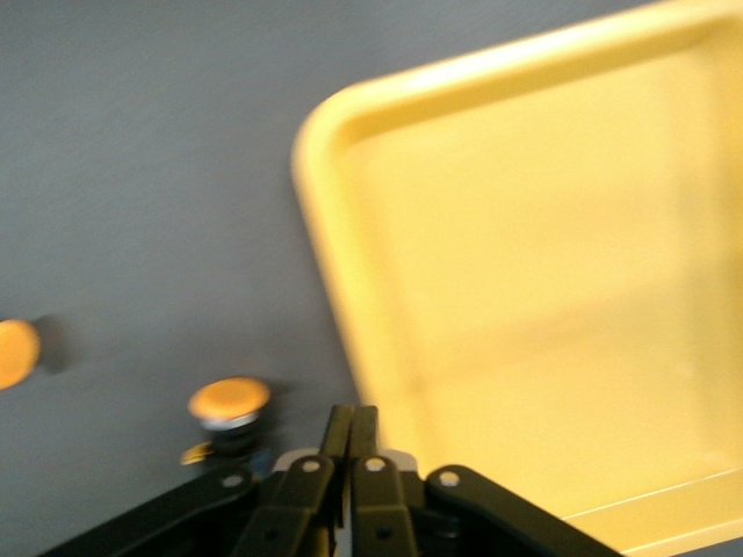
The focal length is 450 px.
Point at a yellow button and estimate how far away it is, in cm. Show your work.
Position in the image: (19, 337)
Opposite edges: (20, 320), (20, 381)
Size in pixels = 381 - 320 = 61 px
True size ≈ 3.6 cm
Distance = focal length · true size / size in pixels = 450 · 3.6 / 61 = 26.6 cm
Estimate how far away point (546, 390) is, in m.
0.294
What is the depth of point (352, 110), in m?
0.227
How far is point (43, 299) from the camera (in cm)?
26.7
